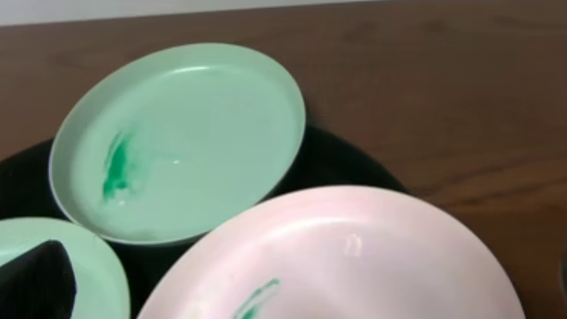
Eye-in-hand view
How far in front of the end effector tip, along its axis, is the white plate at (343, 280) (centimeters)?
12.6 cm.
how do i move the hand so it points straight at the white plate at (343, 280), left/right and up/down
Measure in centimeters.
Right: 2.1 cm, down: 12.8 cm.
